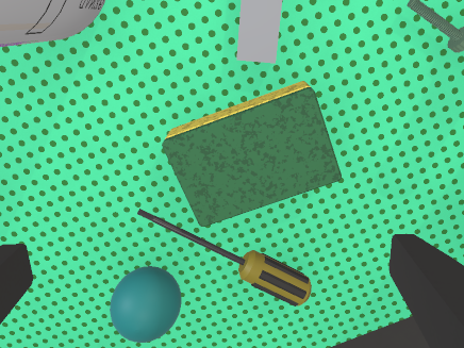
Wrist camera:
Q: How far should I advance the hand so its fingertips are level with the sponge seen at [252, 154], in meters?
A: The sponge seen at [252, 154]: 0.104 meters.
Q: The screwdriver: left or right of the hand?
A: Right, that's it.
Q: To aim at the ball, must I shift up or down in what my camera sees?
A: Move down in the image.
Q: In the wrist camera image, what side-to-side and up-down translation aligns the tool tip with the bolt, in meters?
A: 0.122 meters to the right and 0.051 meters up, then it's aligned.
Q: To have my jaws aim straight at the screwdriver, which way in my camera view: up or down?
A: It's down.
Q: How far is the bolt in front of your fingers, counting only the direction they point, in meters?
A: It's 0.120 meters.
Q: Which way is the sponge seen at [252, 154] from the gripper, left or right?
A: The sponge seen at [252, 154]? right.
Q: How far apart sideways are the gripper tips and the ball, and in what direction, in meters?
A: Estimate: 0.049 meters to the left.
